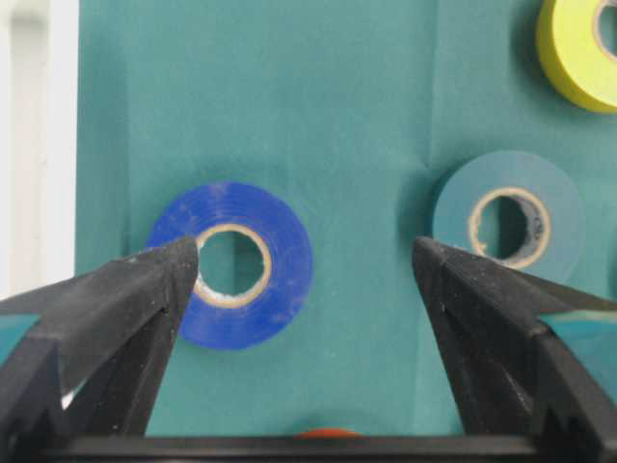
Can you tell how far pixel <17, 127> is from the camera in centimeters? 28.2
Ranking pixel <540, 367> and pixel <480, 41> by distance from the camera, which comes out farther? pixel <480, 41>
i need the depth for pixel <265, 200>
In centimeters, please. 27.2
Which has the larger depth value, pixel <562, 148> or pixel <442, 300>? pixel <562, 148>
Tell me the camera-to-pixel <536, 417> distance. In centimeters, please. 10.1
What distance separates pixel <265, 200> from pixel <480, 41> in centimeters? 12.9
